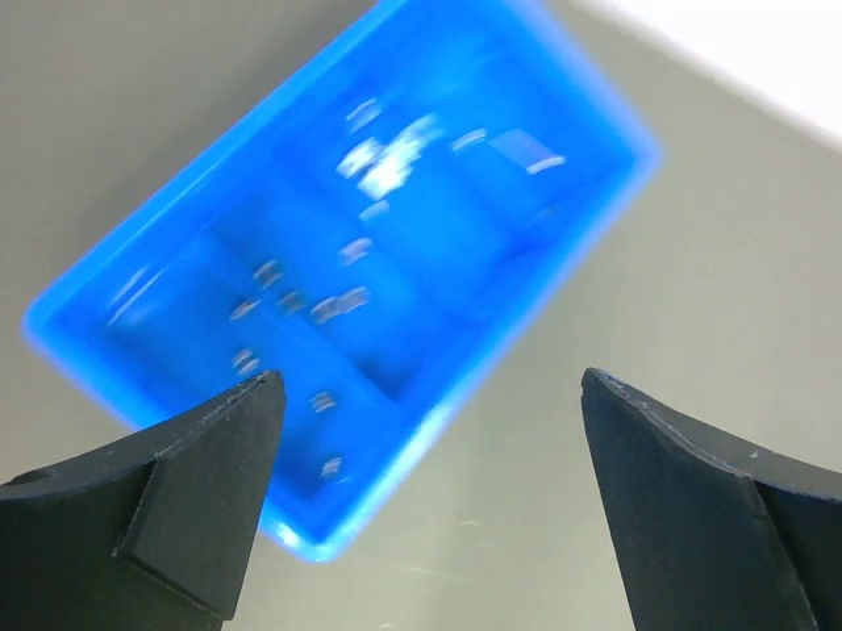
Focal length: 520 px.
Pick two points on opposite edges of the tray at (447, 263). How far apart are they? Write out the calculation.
Actual size ≈ 20.1 cm
Opposite edges: (230, 129), (502, 355)
Size in the image = √((502 − 230)² + (355 − 129)²) = 354 px
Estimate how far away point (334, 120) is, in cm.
37.2
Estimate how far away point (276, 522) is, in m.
0.27
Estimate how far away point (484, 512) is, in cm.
39.1
